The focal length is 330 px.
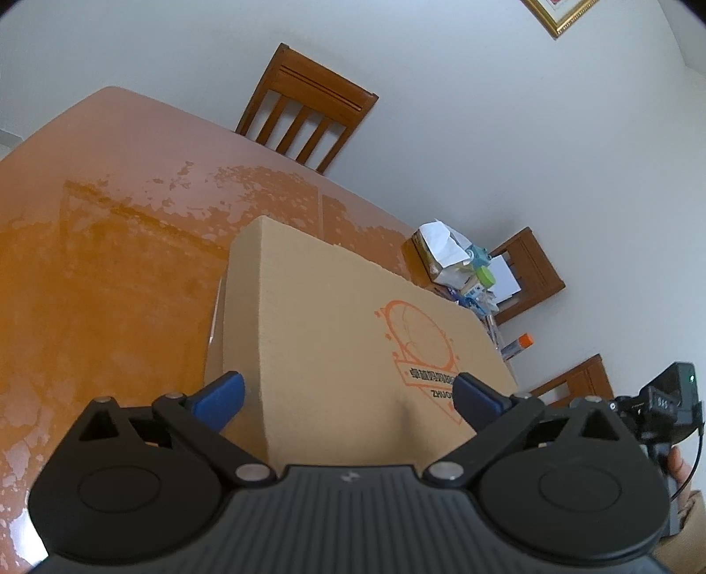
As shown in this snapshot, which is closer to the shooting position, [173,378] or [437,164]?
[173,378]

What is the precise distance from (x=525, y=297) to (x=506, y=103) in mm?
813

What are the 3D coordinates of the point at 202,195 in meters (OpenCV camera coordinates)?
(-0.196, -0.134, 0.392)

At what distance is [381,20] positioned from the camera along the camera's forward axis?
790 millimetres

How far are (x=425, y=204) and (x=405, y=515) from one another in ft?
4.70

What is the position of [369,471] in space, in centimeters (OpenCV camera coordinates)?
(0.4, 3.6, 6.1)

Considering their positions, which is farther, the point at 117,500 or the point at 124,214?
the point at 124,214

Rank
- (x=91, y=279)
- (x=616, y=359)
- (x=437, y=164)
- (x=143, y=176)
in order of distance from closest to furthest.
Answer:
(x=91, y=279) → (x=143, y=176) → (x=616, y=359) → (x=437, y=164)

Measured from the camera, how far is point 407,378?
0.691ft

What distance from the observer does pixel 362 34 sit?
2.714 feet

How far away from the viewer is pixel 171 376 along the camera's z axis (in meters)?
0.24

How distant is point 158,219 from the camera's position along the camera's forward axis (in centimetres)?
32.4

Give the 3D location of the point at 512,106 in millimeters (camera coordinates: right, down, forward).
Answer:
(635, -744, 1014)

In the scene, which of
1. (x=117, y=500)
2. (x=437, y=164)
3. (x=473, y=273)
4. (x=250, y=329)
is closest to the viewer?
(x=117, y=500)

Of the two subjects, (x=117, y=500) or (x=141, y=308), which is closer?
(x=117, y=500)

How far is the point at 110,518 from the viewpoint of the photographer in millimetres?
37

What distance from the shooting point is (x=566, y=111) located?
99.6 cm

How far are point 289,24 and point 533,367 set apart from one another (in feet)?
5.07

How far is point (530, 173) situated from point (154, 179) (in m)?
1.44

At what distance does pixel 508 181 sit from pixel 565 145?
0.34m

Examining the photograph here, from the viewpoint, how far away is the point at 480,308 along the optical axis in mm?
679

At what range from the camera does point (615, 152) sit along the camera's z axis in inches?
41.20

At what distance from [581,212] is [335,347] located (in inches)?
58.79
